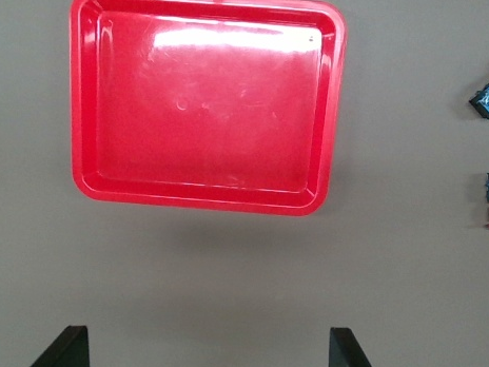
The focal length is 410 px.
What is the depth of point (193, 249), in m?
0.578
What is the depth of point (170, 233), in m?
0.574
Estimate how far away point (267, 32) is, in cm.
51.2
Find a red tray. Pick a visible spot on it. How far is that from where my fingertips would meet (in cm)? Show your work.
Where the fingertips would meet: at (210, 336), depth ≈ 16.4 cm
Red tray: at (206, 93), depth ≈ 53.0 cm
Ahead = object depth - fingertip depth = 53.0 - 16.4 = 36.6 cm
Right of the fingertips ≈ -2.9 cm
Down from the fingertips ≈ -17.7 cm
Total distance = √(ahead² + right² + down²) = √(36.6² + (-2.9)² + (-17.7)²) = 40.8 cm
